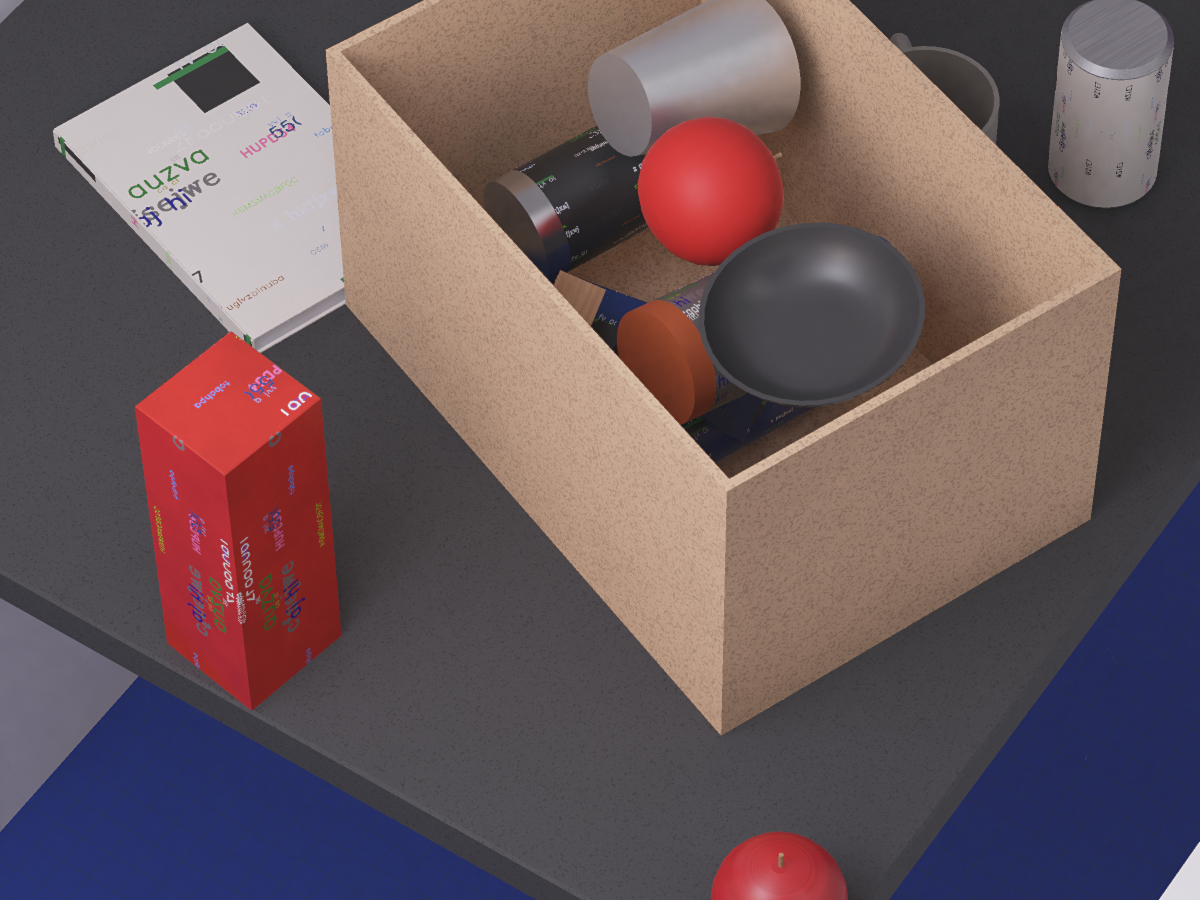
Where along the depth axis is the bowl located at (811, 314), counting from the camera? Use feet. No need to be exact.
=> approx. 8 feet
Where along the depth axis is the spot at pixel (893, 162), counting from the camera? Use feet. No need to be exact.
=> approx. 9 feet
Where along the depth axis is the box located at (240, 518), counting from the camera? Use feet. No need to be exact.
=> approx. 8 feet
Where along the depth axis is the can located at (1110, 102), counting from the camera? Use feet. No need to be exact.
=> approx. 9 feet
Where along the depth axis is the spot at pixel (797, 153), counting from the camera? Use feet. No need to be exact.
=> approx. 9 feet
Where along the depth axis is the cup located at (697, 75), counting from the camera? Use feet. No need to be exact.
=> approx. 9 feet
